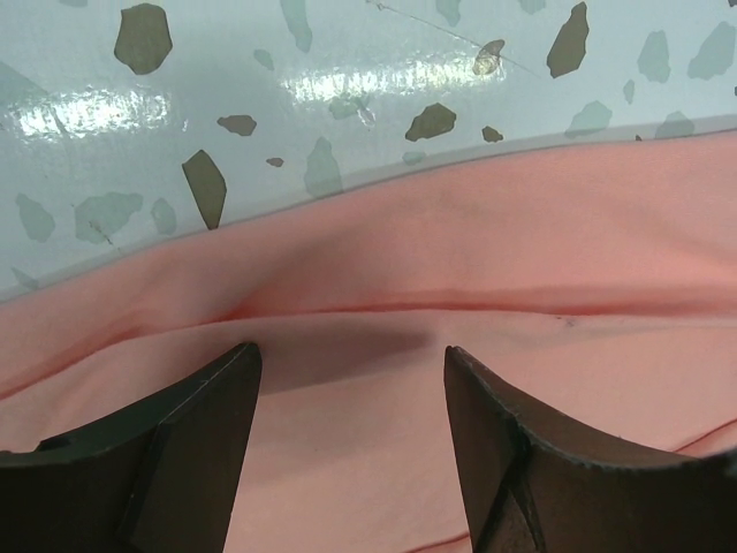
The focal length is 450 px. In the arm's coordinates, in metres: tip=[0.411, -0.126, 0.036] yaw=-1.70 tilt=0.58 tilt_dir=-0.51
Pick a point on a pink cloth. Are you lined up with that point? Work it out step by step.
Pink cloth: pixel (577, 265)
Going straight down, the gripper lands at: (340, 329)
Offset right in the image ≈ 0.102 m
Offset up in the image ≈ 0.017 m
Image right, in the arm's axes = (cos(yaw), sin(yaw)) = (cos(-1.70), sin(-1.70)) = (-0.129, -0.992)
Image up, in the arm's axes = (-sin(yaw), cos(yaw)) = (0.992, -0.129)
Move = offset right × image right + offset up × image up = 0.102 × (-0.129, -0.992) + 0.017 × (0.992, -0.129) = (0.004, -0.103) m
Goal = tip + move = (0.411, -0.126) + (0.004, -0.103) = (0.415, -0.229) m
Distance to move = √(0.004² + (-0.103)²) = 0.103 m
Lined up (within 0.02 m)? 0.103 ≥ 0.02, so no
